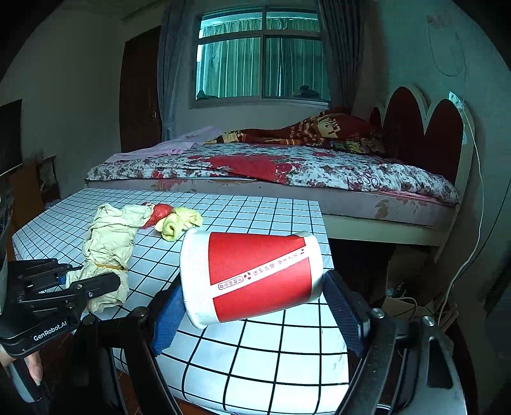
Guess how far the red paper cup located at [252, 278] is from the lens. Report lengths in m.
0.100
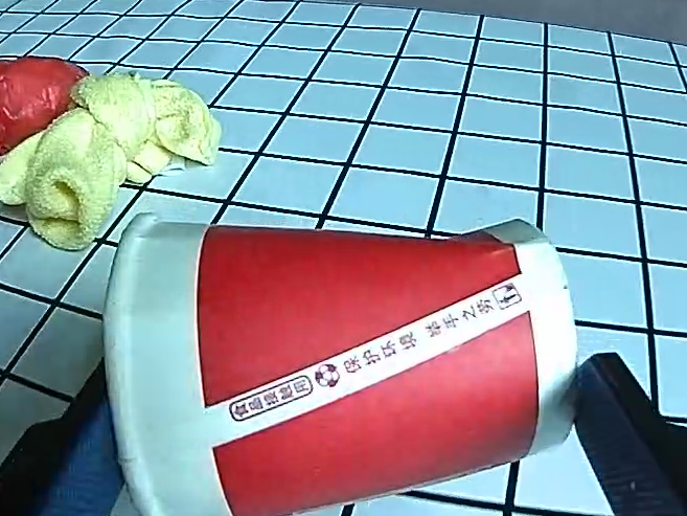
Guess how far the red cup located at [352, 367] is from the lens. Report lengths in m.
0.100
